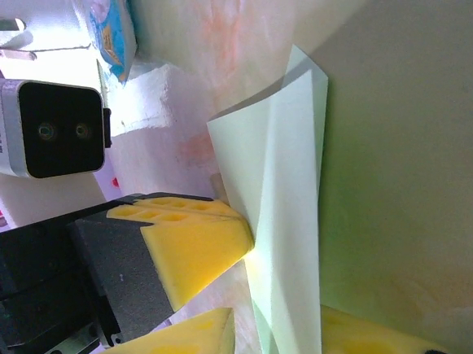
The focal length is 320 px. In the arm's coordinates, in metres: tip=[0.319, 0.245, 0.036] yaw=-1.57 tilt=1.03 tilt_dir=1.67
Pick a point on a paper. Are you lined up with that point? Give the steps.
Paper: pixel (264, 142)
Spot straight below the gripper: (330, 287)
Offset right in the picture ≈ -0.031 m
Offset up in the picture ≈ 0.041 m
Picture right, in the arm's axes = (cos(yaw), sin(yaw)) = (cos(-1.57), sin(-1.57)) = (0.001, -1.000)
Picture up, in the arm's axes = (-sin(yaw), cos(yaw)) = (1.000, 0.001)
Move = offset right · picture right + offset up · picture up = -0.031 · (0.001, -1.000) + 0.041 · (1.000, 0.001) = (0.041, 0.031) m
Goal = tip + move = (0.319, 0.245) + (0.041, 0.031) = (0.360, 0.276) m
Length of the move = √(0.041² + 0.031²) = 0.051 m
Lined up (within 0.02 m)? 0.051 ≥ 0.02, so no
